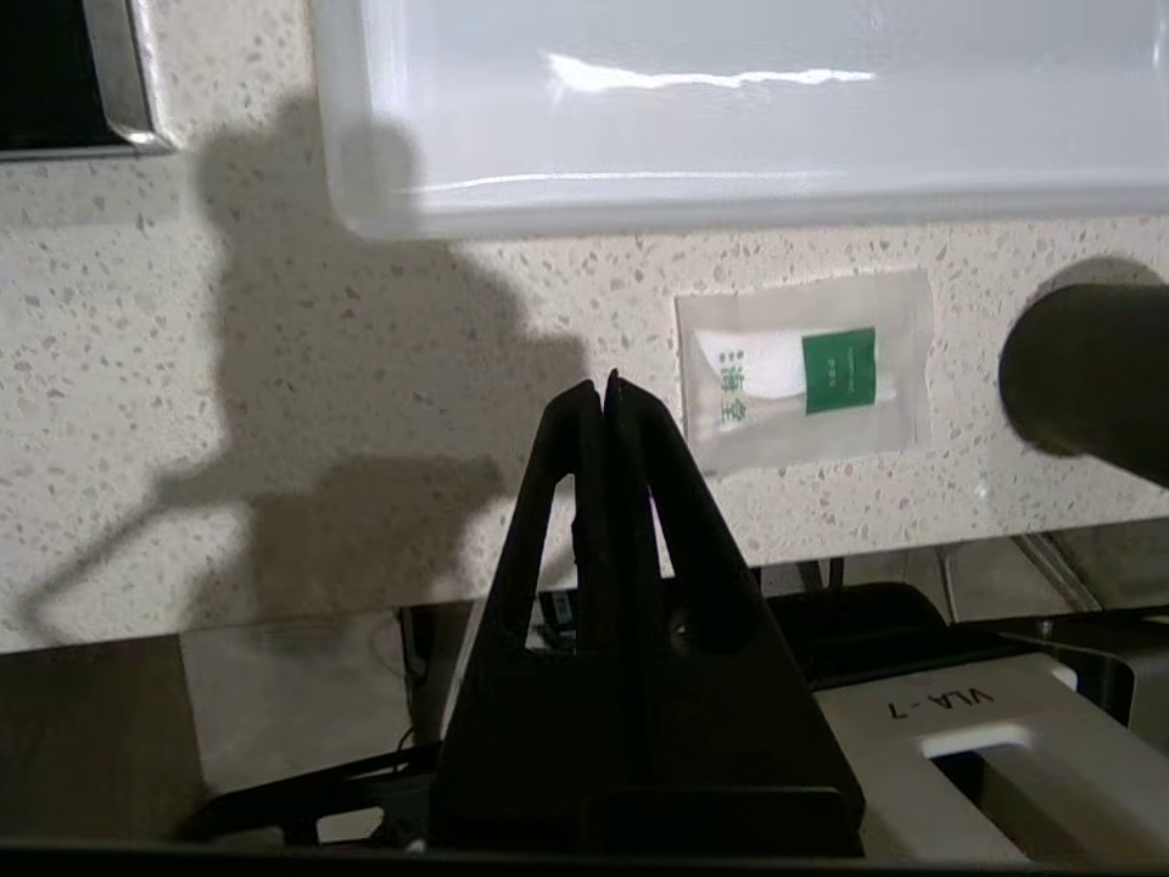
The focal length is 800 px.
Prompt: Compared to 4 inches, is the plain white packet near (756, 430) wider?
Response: no

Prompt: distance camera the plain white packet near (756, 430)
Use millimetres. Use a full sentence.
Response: In camera coordinates, the plain white packet near (756, 430) has a depth of 288 millimetres.

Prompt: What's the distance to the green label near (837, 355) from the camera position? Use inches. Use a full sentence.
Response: The range from the camera to the green label near (837, 355) is 11.3 inches.

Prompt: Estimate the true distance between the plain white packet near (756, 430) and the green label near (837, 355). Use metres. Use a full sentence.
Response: The 3D distance between the plain white packet near (756, 430) and the green label near (837, 355) comes to 0.040 metres.

